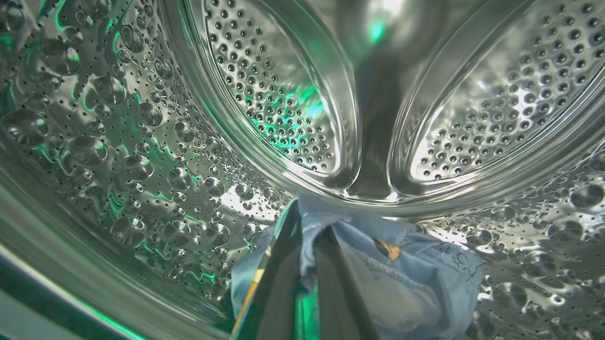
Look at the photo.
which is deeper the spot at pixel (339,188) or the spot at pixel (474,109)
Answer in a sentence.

I think the spot at pixel (339,188).

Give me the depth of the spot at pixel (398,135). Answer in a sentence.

The depth is 10.9 in.

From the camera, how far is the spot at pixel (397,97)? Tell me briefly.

Maybe 9.9 in.

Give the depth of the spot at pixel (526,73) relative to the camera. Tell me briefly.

8.6 in from the camera.

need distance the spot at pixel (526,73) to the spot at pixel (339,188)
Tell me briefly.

Around 9.6 in, point to point.

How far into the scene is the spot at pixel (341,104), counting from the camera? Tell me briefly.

Approximately 11.0 in.

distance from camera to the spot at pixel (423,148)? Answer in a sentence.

It's 11.1 in away.

